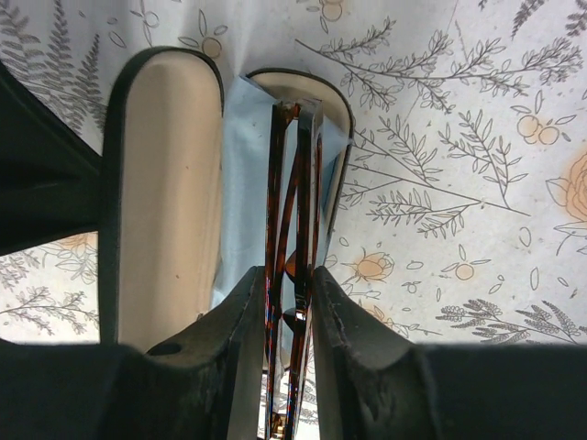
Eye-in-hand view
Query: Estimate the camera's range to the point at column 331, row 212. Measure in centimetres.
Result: approx. 19.6 cm
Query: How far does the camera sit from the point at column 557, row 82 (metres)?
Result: approx. 0.171 m
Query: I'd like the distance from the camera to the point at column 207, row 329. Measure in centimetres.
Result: approx. 8.5 cm
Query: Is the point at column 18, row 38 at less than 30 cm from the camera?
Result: yes
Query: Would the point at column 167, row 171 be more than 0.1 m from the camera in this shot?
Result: yes
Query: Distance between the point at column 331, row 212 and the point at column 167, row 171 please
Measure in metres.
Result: approx. 0.079 m
